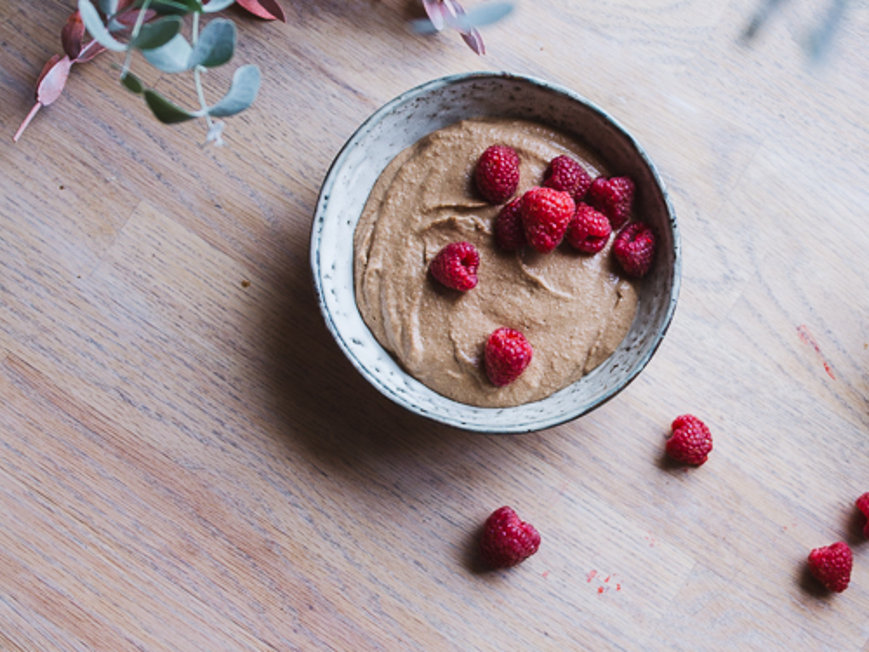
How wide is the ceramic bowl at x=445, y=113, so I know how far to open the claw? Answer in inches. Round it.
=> 6
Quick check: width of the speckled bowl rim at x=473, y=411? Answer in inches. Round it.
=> 6
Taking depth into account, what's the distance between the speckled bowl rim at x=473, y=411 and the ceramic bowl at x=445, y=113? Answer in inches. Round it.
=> 5
